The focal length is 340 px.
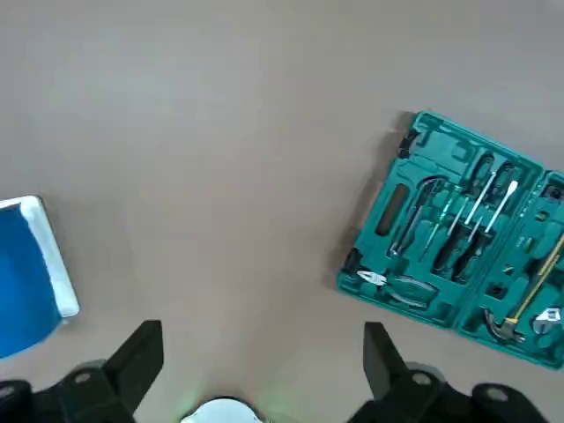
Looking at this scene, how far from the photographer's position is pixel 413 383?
0.094 meters

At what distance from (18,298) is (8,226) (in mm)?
121

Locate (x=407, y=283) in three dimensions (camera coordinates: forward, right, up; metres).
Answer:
(0.653, 0.238, -0.128)

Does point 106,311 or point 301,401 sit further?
point 301,401

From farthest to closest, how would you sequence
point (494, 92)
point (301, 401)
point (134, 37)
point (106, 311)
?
point (301, 401)
point (106, 311)
point (494, 92)
point (134, 37)

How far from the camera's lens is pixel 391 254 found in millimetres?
636

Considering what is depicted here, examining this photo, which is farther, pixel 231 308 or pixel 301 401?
pixel 301 401

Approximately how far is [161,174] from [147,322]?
0.512 m

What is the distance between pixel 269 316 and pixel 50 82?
0.573 meters

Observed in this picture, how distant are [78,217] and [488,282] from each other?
782mm

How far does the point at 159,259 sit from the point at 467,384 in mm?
709

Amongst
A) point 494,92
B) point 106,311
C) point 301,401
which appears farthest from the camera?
point 301,401

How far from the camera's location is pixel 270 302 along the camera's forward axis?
68.1 cm

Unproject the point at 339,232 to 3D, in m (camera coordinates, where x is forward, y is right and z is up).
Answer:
(0.651, 0.107, -0.030)

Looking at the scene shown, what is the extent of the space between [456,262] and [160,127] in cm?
59.2

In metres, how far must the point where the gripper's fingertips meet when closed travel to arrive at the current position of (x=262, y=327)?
0.566

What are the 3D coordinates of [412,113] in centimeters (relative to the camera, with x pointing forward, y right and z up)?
(60.2, 22.9, 18.3)

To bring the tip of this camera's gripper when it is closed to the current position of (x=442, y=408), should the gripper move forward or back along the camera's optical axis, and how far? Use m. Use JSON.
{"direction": "back", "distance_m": 0.068}

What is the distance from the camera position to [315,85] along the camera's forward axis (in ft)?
1.914

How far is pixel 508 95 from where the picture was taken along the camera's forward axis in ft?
1.964

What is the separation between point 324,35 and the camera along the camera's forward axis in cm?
56.5

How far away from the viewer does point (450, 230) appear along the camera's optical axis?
2.055 feet

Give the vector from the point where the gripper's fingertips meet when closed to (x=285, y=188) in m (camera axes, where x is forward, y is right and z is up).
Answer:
(0.470, 0.011, 0.102)

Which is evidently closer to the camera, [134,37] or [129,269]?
[134,37]

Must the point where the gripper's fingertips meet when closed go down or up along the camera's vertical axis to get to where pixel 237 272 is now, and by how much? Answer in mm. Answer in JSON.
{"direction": "down", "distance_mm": 58}

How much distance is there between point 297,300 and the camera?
0.682m

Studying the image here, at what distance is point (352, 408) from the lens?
29.51 inches
